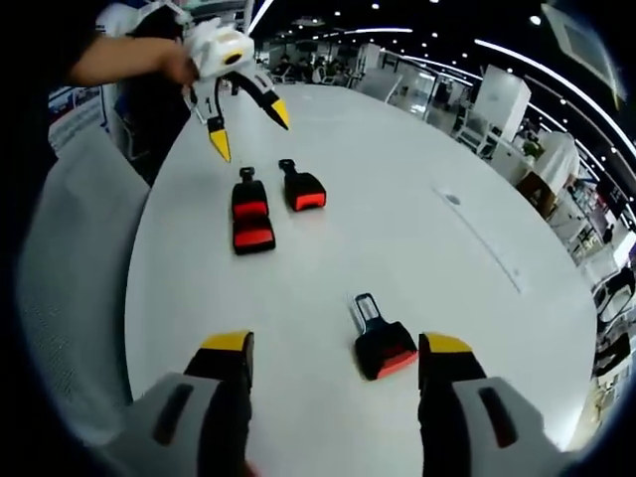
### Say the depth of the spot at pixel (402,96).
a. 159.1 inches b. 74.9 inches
a

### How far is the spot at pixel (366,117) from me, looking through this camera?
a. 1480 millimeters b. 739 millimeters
b

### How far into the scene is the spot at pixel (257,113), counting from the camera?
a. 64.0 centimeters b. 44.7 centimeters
a

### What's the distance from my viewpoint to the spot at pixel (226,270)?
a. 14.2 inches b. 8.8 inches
b

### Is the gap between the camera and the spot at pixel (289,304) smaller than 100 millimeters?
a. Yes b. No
b

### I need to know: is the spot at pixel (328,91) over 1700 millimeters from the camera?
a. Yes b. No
b

